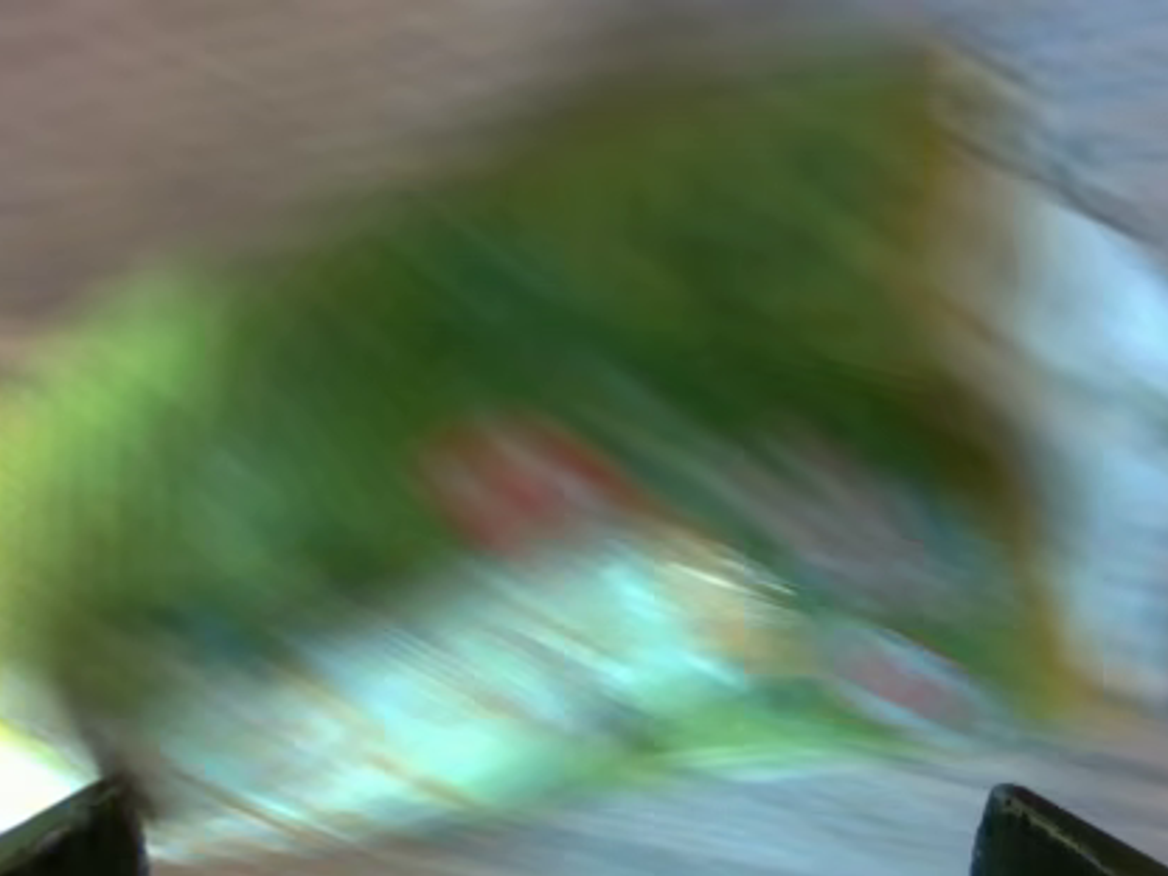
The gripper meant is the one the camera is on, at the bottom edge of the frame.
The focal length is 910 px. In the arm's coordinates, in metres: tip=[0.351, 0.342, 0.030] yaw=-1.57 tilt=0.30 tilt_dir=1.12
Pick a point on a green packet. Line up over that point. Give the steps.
Green packet: pixel (680, 464)
Spot straight below the gripper: (612, 703)
Error right in the picture: about 0.007 m
Error up in the picture: about 0.033 m
Picture right, in the arm's axes = (cos(yaw), sin(yaw)) = (cos(-1.57), sin(-1.57)) = (0.001, -1.000)
Picture up, in the arm's axes = (-sin(yaw), cos(yaw)) = (1.000, 0.001)
Move = error right * picture right + error up * picture up = 0.007 * (0.001, -1.000) + 0.033 * (1.000, 0.001) = (0.033, -0.007) m
New position = tip + move = (0.351, 0.342) + (0.033, -0.007) = (0.384, 0.335) m
Length of the move = sqrt(0.033^2 + (-0.007)^2) = 0.034 m
Lined up to begin with (within 0.02 m)? 0.034 >= 0.02, so no
